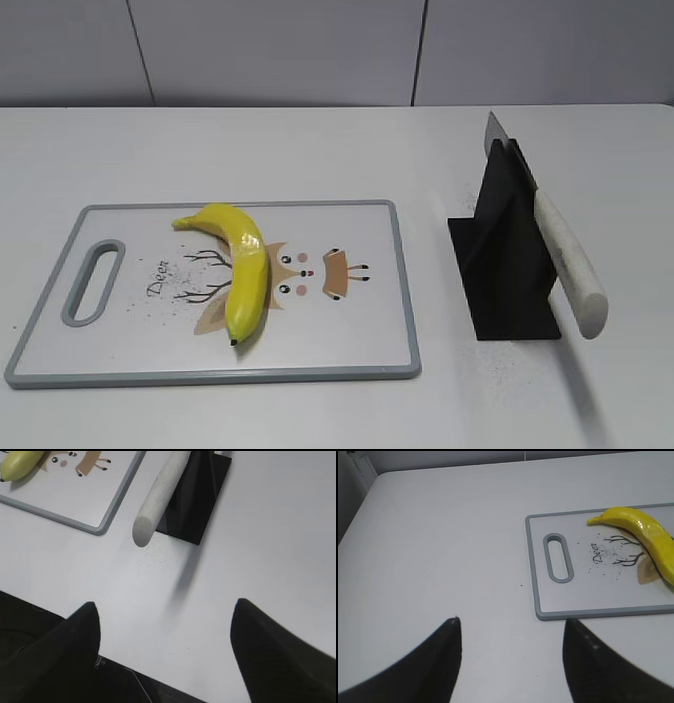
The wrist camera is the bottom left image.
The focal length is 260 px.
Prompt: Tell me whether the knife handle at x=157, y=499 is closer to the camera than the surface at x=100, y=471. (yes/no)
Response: Yes

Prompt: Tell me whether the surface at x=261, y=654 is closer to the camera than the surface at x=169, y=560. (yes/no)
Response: Yes

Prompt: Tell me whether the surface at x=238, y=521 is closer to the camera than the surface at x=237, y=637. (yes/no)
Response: No

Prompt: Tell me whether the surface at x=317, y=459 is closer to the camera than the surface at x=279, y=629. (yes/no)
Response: No

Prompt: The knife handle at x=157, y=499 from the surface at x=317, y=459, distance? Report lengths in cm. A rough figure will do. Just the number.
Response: 32

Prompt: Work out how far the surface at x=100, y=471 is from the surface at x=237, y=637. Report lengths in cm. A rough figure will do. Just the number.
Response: 37

